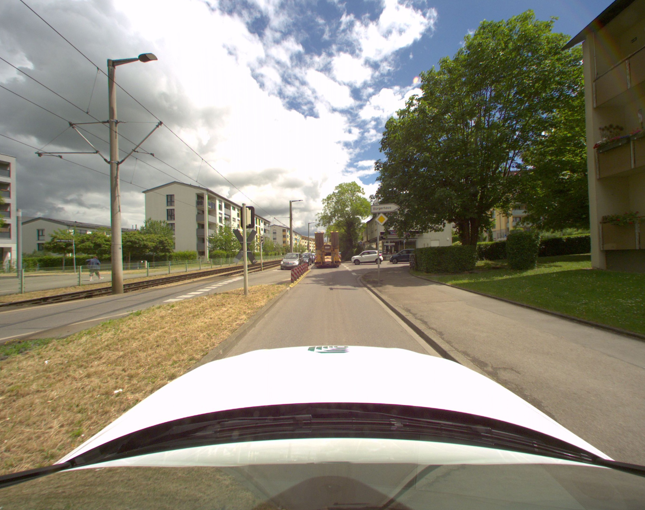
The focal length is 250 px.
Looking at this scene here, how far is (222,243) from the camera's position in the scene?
40.0 m

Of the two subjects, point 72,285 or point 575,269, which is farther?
point 72,285

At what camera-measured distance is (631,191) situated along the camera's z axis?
9.45m

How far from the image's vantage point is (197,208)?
48.4 m

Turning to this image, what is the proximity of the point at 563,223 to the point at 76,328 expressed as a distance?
90.1 ft

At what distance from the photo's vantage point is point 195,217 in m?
47.5

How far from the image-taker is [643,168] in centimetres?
866

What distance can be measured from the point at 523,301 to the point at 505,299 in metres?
0.53

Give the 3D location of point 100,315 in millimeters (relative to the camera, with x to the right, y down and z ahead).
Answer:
(-5531, 1478, 6274)

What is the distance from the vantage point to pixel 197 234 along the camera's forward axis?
47494 mm

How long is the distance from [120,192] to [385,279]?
12.5 m

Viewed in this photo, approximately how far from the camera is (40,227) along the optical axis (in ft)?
161

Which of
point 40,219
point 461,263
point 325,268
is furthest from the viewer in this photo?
point 40,219

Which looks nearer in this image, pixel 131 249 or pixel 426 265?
pixel 426 265

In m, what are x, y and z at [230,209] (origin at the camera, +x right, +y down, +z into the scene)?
(-21.65, -10.63, 58.78)

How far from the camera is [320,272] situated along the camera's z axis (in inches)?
737

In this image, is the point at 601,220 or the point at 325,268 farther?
the point at 325,268

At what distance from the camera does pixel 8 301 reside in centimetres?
982

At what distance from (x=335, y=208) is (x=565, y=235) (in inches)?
1017

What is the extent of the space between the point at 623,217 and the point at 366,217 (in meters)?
27.7

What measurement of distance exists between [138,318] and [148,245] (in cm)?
2731

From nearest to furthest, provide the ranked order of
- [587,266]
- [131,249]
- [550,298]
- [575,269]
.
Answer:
[550,298]
[575,269]
[587,266]
[131,249]

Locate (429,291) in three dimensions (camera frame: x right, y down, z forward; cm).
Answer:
(361, 119, 831)
